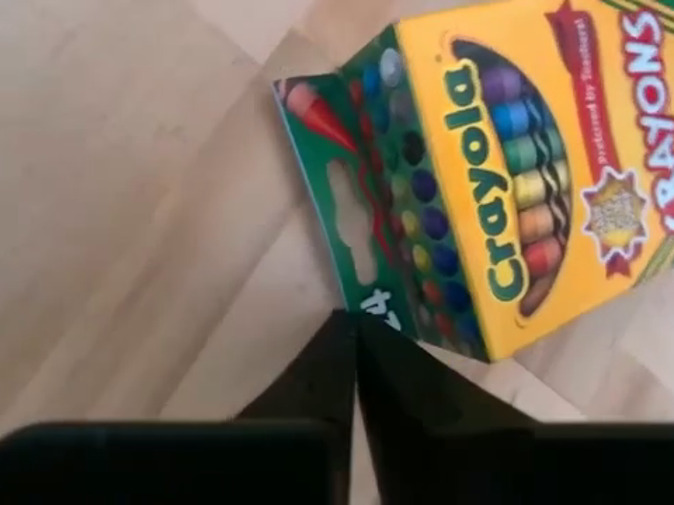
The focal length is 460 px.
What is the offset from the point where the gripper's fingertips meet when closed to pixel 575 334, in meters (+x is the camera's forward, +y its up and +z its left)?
(0.031, -0.005, -0.068)

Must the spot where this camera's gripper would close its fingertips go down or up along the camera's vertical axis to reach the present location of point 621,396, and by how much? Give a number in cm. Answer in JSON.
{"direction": "down", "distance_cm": 2.6}

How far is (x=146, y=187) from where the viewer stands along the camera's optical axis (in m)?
0.092

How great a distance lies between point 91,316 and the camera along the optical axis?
0.287ft

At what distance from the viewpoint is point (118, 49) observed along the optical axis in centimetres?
8.9

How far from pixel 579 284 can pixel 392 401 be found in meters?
0.057

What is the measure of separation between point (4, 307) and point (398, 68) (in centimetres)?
8.8

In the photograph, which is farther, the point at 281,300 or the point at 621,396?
the point at 621,396

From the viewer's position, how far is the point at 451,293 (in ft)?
0.315

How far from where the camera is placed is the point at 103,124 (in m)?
0.088

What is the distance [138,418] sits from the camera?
0.299 feet

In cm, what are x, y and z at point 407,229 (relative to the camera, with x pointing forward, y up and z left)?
(10.2, 0.5, -1.6)

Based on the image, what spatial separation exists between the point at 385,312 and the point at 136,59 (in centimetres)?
7.8

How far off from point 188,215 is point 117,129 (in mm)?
22

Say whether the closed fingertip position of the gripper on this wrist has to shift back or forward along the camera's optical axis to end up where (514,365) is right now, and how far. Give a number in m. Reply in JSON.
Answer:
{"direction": "forward", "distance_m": 0.022}

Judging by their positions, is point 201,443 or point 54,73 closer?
point 201,443

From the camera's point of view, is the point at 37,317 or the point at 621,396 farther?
the point at 621,396

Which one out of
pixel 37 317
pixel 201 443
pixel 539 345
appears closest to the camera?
pixel 201 443

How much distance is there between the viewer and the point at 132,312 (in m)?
0.091

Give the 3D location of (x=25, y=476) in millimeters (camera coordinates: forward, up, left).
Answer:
(34, -18, 25)

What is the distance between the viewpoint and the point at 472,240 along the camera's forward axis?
3.57 inches

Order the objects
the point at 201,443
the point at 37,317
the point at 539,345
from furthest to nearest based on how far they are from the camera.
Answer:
1. the point at 539,345
2. the point at 37,317
3. the point at 201,443

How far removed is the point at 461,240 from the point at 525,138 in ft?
0.086

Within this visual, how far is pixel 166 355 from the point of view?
9.3 cm

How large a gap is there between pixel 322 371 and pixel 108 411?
48 millimetres

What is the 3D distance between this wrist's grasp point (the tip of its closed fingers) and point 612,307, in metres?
0.091

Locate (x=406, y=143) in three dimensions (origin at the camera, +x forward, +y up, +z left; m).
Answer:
(0.094, 0.022, -0.014)
